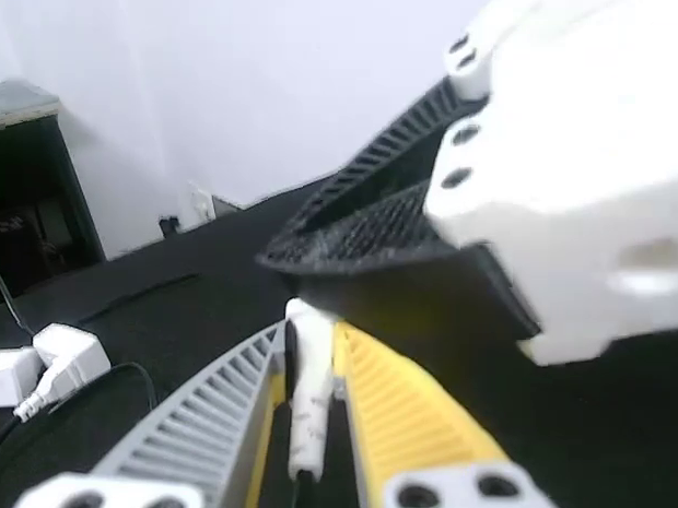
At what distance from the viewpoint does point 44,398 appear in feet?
0.976

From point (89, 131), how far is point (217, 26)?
62.4 centimetres

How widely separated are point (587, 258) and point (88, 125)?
5.245 feet

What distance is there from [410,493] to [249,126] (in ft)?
3.705

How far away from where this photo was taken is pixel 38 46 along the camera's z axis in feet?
4.429

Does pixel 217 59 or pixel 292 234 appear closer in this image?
pixel 292 234

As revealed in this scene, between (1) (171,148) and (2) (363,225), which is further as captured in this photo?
(1) (171,148)

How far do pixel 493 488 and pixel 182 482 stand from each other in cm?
4.7

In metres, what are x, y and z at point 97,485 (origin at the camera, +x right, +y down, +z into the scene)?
(-0.034, 0.033, 0.070)

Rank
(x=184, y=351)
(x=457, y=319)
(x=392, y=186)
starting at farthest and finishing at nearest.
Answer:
(x=184, y=351)
(x=392, y=186)
(x=457, y=319)

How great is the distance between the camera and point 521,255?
0.298 ft

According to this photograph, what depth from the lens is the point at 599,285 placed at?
0.086m

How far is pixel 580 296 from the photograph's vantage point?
8.9cm

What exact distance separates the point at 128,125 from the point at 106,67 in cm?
16.3

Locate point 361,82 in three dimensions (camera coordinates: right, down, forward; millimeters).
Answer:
(39, -303, 875)

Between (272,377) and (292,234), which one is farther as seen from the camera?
(292,234)

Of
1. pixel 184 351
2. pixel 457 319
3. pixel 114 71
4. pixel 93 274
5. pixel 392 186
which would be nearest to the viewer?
pixel 457 319

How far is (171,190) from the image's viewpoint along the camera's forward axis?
60.81 inches

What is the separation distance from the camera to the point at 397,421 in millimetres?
92

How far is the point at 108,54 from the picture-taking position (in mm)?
1317

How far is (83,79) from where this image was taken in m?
1.365

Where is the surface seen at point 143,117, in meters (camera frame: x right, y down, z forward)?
(-0.560, -0.392, 1.412)

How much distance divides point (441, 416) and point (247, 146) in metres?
1.144
